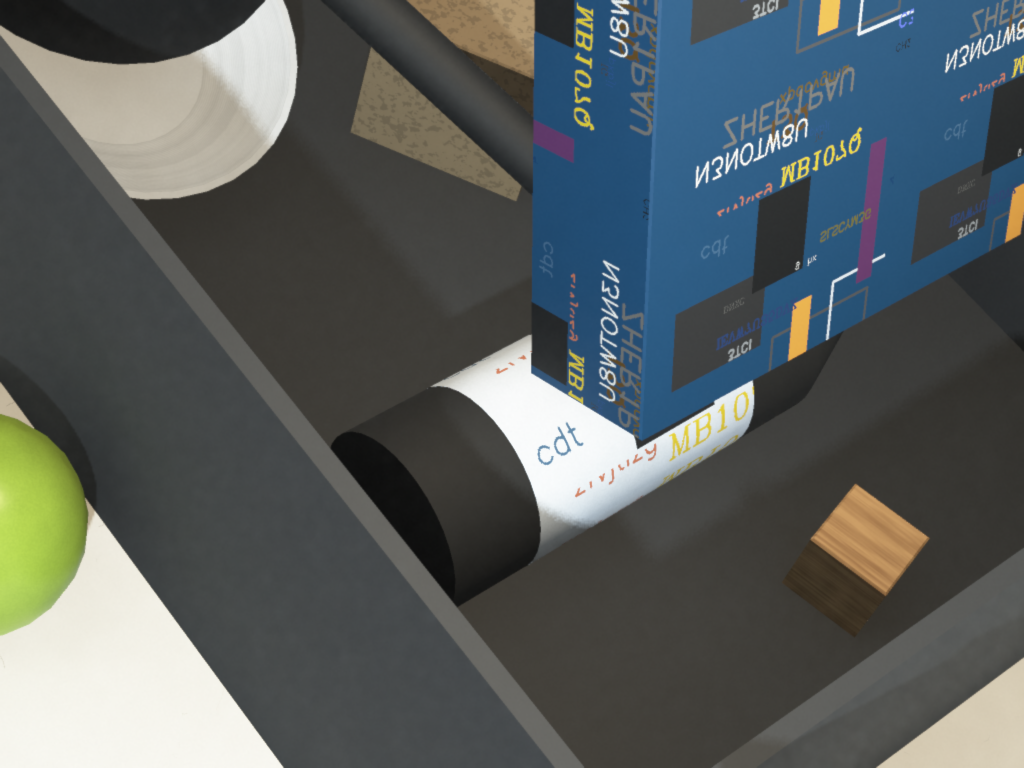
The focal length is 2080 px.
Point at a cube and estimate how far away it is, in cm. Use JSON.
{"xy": [854, 560], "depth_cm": 79.9}
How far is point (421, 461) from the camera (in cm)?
73.2
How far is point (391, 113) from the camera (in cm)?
89.6
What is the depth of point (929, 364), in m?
0.913
